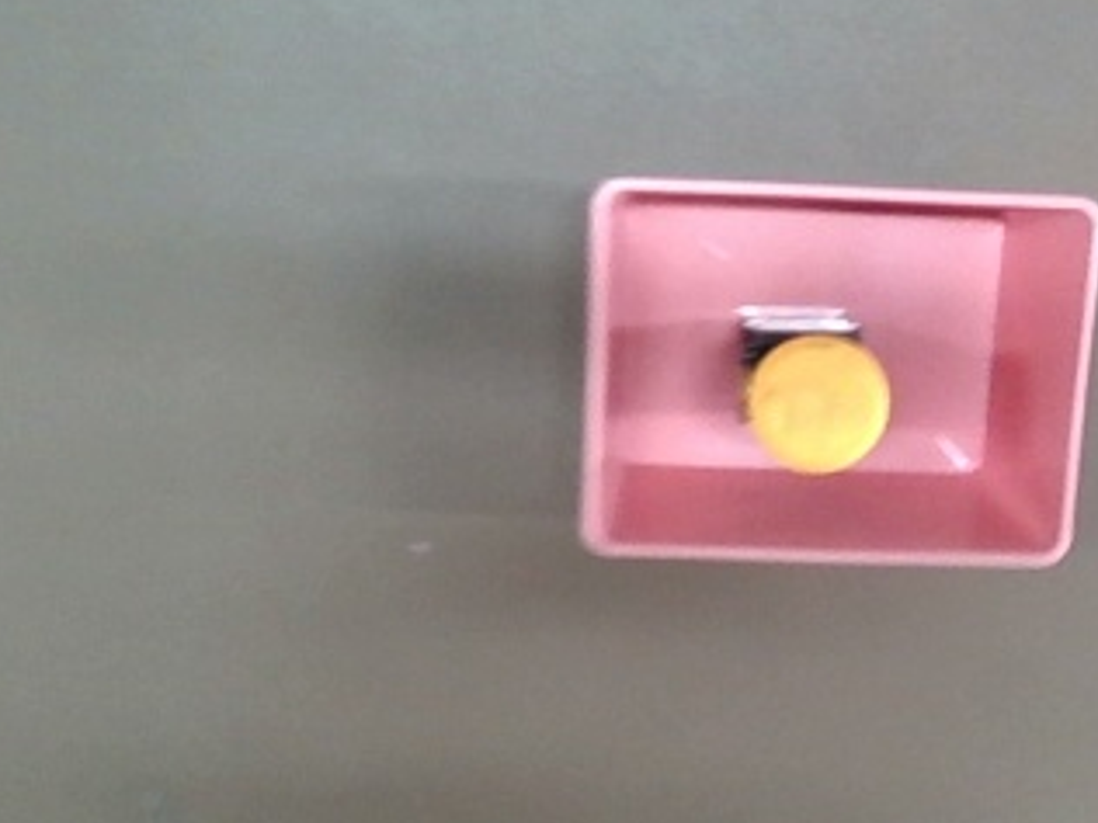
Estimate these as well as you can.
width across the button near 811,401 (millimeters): 41
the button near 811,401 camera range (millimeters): 376
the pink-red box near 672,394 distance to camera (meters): 0.46
